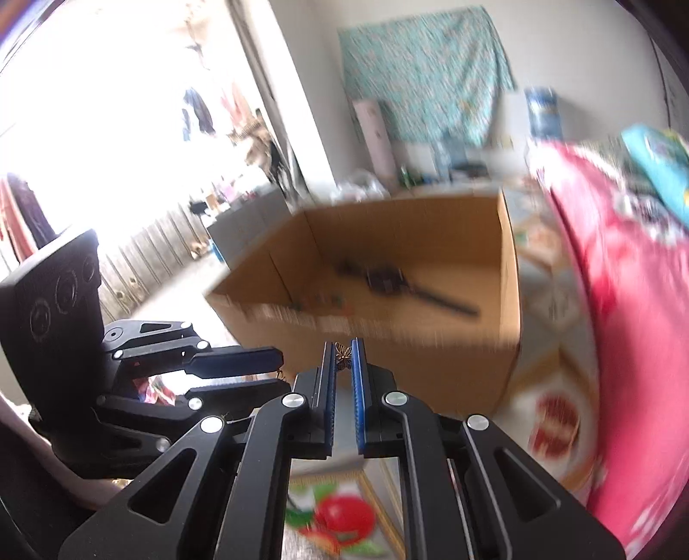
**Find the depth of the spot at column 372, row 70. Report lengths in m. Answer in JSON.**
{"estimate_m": 1.585}

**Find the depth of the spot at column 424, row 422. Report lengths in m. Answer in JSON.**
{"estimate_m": 0.067}

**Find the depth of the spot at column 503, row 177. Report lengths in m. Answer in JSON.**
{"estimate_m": 1.680}

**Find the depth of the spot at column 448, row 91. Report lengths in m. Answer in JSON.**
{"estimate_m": 1.457}

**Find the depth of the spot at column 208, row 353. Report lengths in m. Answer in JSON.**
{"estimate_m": 0.139}

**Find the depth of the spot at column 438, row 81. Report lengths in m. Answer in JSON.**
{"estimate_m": 1.432}

